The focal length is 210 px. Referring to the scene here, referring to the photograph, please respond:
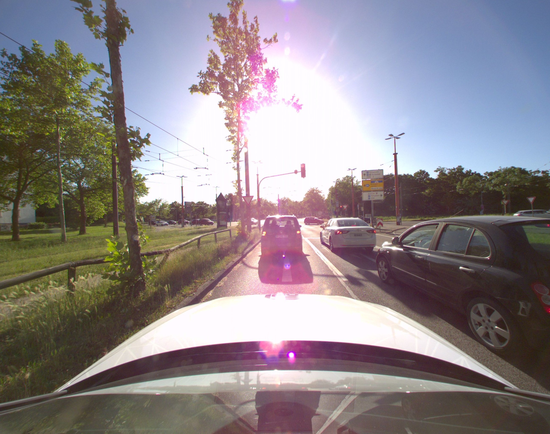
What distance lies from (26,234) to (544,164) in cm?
7507

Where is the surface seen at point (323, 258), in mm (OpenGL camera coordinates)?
(1584, -1509, -7312)

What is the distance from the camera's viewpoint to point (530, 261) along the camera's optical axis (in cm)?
215

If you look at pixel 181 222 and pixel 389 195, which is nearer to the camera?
pixel 181 222

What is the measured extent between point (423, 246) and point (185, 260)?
16.5ft

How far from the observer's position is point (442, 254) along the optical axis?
3.10 meters

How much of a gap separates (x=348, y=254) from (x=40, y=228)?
2099 inches

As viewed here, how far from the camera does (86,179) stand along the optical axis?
93.6 feet

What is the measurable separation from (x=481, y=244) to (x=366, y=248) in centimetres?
659

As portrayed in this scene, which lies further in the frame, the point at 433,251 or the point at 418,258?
the point at 418,258

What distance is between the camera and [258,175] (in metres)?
40.6

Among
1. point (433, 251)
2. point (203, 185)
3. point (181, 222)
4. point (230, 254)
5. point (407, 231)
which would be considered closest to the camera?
point (433, 251)

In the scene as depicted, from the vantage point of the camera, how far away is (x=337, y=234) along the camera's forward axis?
843 centimetres

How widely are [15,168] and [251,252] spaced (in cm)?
3193

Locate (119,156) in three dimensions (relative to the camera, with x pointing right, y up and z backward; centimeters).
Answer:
(-294, 108, -380)

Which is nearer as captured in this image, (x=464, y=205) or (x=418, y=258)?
(x=418, y=258)

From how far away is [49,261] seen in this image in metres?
7.26

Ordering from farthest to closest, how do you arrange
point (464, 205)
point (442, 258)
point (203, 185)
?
point (464, 205), point (203, 185), point (442, 258)

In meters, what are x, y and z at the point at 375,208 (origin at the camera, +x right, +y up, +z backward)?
(33.32, 2.40, -71.15)

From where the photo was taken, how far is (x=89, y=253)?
8673mm

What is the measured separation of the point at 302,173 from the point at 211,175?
11079 millimetres

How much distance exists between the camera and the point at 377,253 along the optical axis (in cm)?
504

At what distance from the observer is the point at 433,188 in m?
70.1
